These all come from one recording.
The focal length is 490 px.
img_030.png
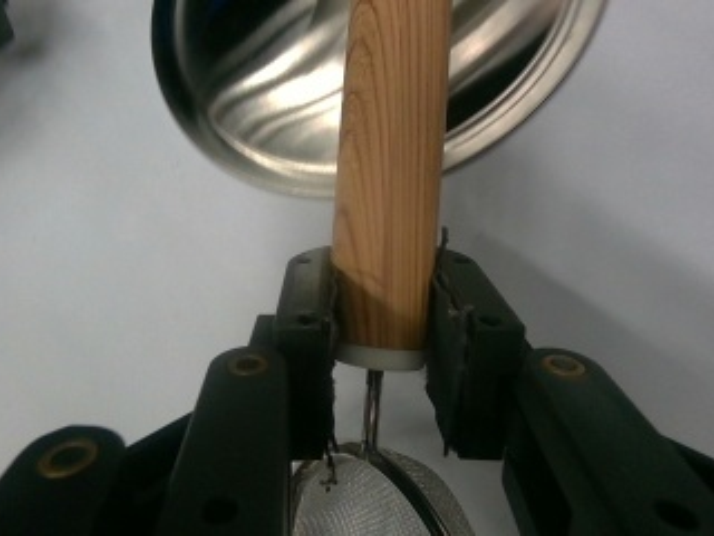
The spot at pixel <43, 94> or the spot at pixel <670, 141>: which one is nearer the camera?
the spot at pixel <670, 141>
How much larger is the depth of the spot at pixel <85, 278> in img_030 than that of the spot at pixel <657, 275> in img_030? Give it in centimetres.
approximately 4.0 centimeters
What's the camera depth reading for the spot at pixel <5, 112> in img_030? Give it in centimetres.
approximately 18.5 centimeters
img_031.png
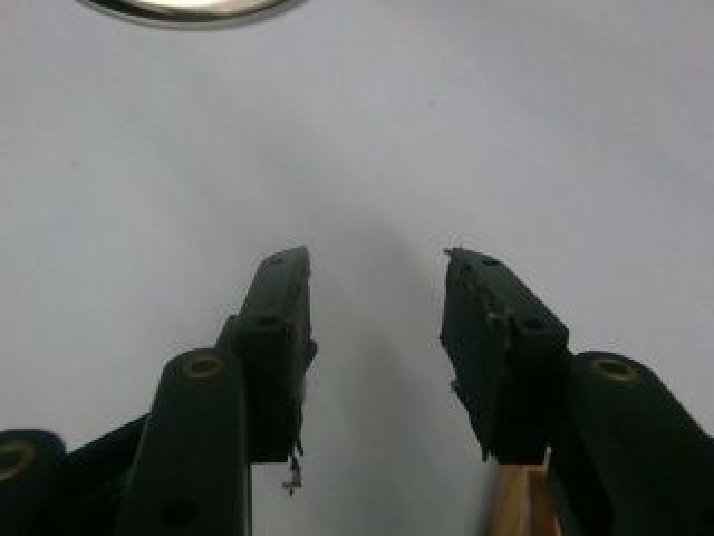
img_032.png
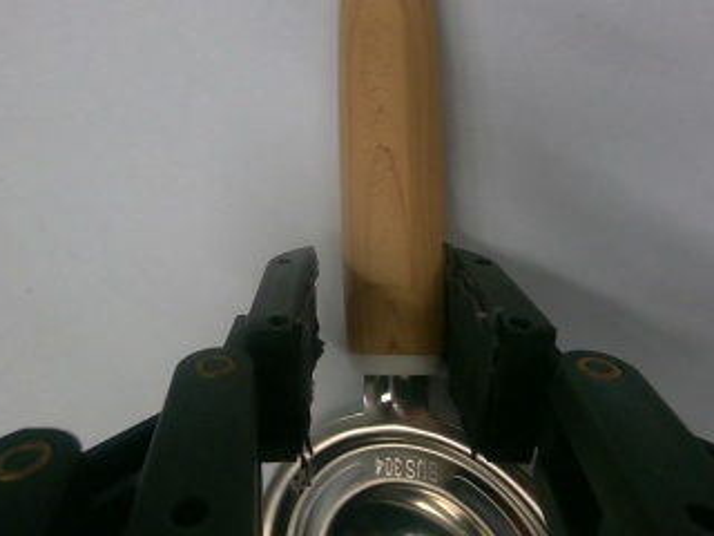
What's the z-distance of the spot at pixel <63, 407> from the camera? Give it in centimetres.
approximately 13.6 centimeters
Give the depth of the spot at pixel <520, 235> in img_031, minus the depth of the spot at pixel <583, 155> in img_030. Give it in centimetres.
5.3 centimeters
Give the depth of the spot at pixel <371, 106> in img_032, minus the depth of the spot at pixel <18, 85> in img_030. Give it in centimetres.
-7.5 centimeters
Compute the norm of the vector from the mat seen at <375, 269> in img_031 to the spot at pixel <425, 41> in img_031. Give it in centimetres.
approximately 10.8 centimeters
